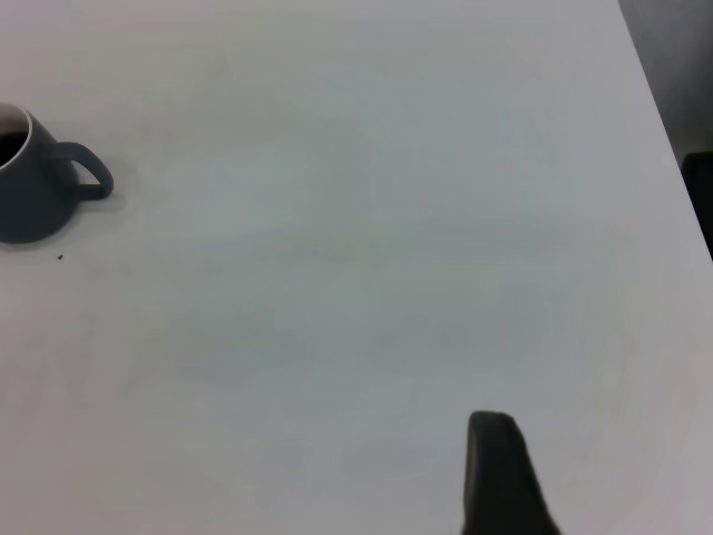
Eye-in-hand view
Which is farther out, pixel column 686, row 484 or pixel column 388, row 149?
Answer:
Checking pixel column 686, row 484 against pixel column 388, row 149, the farther from the camera turns out to be pixel column 388, row 149.
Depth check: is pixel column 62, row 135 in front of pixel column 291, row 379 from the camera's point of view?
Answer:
No
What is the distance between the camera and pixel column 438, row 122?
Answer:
The scene depth at pixel column 438, row 122 is 61.9 centimeters.
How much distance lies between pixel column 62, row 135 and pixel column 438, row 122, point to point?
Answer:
The distance separating pixel column 62, row 135 and pixel column 438, row 122 is roughly 34.1 centimeters.
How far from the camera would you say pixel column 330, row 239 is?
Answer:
Judging by eye, pixel column 330, row 239 is 55.9 centimeters from the camera.
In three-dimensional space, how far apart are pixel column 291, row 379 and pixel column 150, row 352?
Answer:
The vector from pixel column 291, row 379 to pixel column 150, row 352 has a length of 10.9 centimeters.
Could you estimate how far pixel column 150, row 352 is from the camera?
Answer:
The estimated depth of pixel column 150, row 352 from the camera is 51.4 centimeters.
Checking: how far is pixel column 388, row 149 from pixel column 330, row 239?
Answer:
Straight-line distance, pixel column 388, row 149 to pixel column 330, row 239: 10.6 centimeters.
